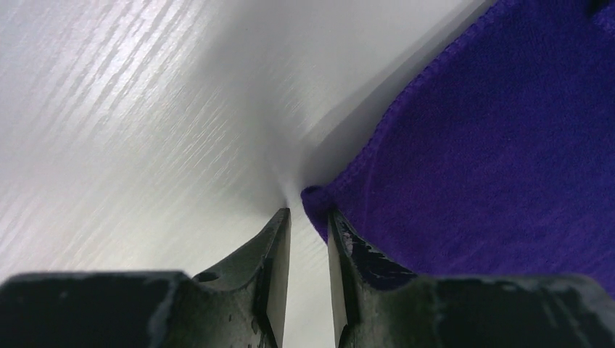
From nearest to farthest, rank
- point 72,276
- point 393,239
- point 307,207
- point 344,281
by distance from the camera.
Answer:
point 72,276 < point 344,281 < point 307,207 < point 393,239

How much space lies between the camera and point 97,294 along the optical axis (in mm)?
32

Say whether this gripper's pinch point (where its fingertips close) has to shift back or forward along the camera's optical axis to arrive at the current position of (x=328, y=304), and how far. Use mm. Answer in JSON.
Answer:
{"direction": "forward", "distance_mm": 47}

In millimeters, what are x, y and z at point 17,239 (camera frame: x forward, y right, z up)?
(124, -118, -26)

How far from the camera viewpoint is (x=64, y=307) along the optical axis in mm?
32

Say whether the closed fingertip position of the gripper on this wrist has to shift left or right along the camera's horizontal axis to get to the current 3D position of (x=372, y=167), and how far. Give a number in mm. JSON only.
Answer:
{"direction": "right", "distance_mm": 30}

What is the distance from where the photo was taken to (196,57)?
10.6 cm

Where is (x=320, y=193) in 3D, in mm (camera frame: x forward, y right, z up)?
(143, 4, -9)

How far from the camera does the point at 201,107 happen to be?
0.115m

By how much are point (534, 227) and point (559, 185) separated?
0.031 metres

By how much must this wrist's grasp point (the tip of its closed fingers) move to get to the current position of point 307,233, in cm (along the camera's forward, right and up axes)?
(1.2, 0.0, -1.2)

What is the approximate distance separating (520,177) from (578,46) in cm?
6.8

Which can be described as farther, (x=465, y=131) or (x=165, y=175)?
(x=465, y=131)

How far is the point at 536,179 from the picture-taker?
0.177 m

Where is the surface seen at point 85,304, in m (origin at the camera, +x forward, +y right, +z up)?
(0.032, -0.023, -0.013)

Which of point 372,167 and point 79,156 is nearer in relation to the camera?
point 79,156

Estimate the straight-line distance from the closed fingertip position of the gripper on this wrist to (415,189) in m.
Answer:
0.056

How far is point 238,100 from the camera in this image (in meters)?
0.117

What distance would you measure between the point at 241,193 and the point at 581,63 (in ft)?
0.546

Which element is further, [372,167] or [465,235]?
[465,235]

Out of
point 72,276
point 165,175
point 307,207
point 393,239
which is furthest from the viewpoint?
point 393,239

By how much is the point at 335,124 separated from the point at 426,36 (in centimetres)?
4.9

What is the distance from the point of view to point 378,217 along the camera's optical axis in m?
0.163

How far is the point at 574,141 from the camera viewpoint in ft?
0.553

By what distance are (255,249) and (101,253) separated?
0.089 m

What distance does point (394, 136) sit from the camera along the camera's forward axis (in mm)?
140

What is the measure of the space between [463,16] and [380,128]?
5.3cm
